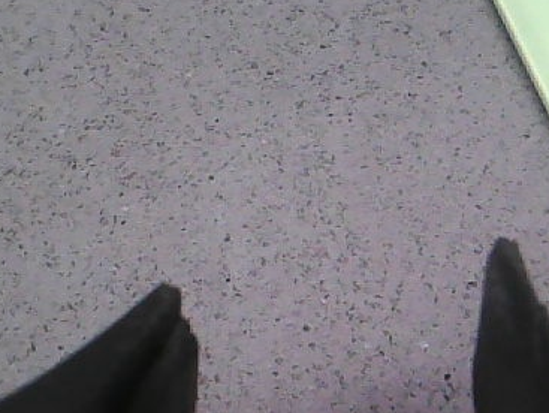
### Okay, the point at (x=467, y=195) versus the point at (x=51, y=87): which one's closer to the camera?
point at (x=467, y=195)

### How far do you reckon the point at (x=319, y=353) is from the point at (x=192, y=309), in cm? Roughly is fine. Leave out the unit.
6

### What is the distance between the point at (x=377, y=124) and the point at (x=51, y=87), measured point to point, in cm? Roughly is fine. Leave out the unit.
16

